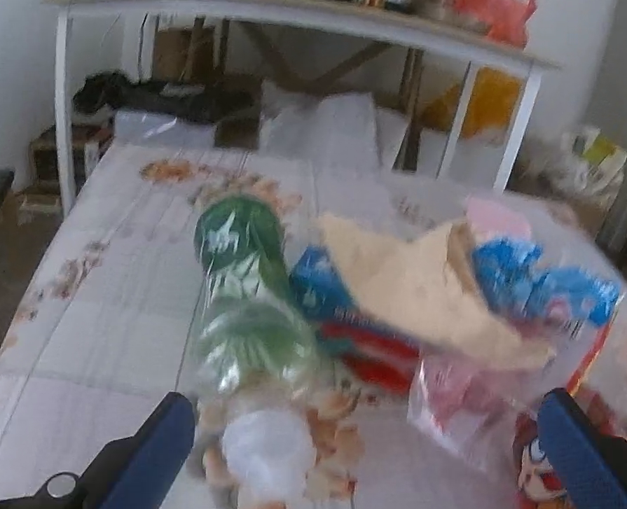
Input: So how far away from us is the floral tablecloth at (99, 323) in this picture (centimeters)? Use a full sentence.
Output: The picture puts the floral tablecloth at (99, 323) at a depth of 27.6 cm.
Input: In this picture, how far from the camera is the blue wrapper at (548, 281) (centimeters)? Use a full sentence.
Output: From the viewpoint of this photo, the blue wrapper at (548, 281) is 23.2 cm away.
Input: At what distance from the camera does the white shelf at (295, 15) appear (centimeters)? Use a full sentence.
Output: From the lens, the white shelf at (295, 15) is about 76.9 cm away.
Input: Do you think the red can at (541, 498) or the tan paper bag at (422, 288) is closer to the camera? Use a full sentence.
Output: Comparing the red can at (541, 498) with the tan paper bag at (422, 288), the nearer to the camera is the red can.
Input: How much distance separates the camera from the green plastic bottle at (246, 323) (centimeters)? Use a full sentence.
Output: The green plastic bottle at (246, 323) appears at a camera distance of 20.7 cm.
